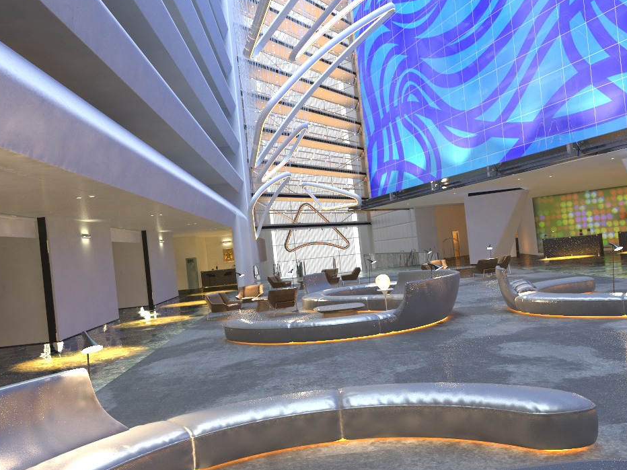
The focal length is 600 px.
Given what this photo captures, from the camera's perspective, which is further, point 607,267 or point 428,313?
point 607,267

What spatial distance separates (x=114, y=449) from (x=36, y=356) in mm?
10422

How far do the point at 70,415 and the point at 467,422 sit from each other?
336 cm

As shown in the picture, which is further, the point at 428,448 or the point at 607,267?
the point at 607,267

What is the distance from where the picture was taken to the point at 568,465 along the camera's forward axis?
3.51m

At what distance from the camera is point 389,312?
11.8 m

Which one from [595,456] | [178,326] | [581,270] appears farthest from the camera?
[581,270]

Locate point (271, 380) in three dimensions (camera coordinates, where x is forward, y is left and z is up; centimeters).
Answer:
(854, 60, -209)

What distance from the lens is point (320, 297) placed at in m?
17.1

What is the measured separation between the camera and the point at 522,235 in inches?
1656

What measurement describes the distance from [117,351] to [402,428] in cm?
936

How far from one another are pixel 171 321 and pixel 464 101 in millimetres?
19675

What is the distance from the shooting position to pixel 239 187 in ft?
128

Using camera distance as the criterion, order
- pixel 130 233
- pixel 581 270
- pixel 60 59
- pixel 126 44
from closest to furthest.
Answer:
pixel 126 44, pixel 60 59, pixel 581 270, pixel 130 233

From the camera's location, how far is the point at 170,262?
103ft

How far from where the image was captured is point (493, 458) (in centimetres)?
475

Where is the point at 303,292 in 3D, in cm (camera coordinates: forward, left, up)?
(2538, 44, -247)

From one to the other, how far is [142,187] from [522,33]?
64.3 ft

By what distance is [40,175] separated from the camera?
31.8 feet

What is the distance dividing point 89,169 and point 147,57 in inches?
484

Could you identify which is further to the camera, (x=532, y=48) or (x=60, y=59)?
(x=532, y=48)

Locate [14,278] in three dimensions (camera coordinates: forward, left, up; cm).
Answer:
(1628, 817, -118)

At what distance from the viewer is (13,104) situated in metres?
7.30
